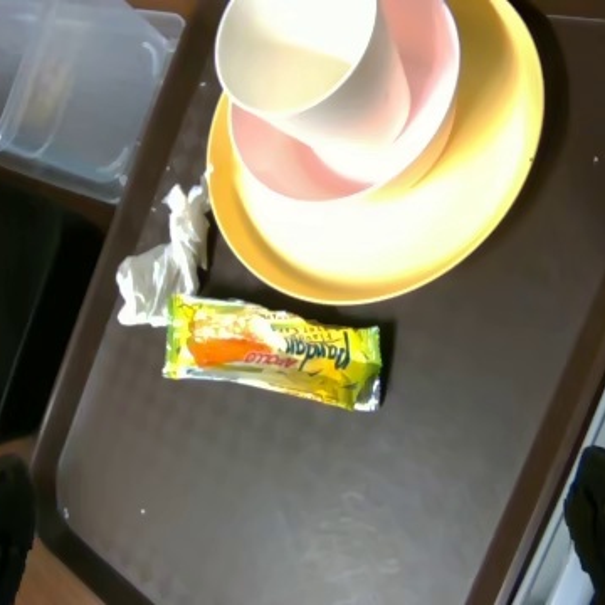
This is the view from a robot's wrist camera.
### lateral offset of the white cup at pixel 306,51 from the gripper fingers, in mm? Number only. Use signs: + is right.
5

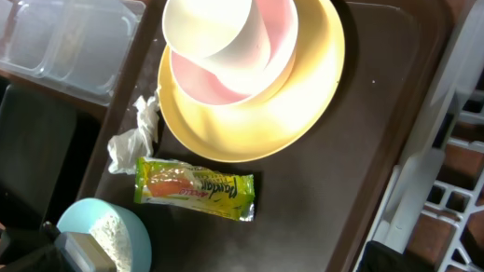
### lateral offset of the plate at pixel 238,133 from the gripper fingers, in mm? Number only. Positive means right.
31

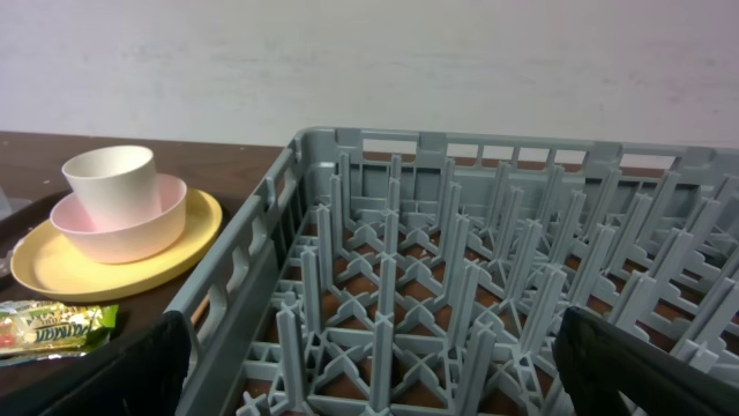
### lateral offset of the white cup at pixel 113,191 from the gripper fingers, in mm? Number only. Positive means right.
-226

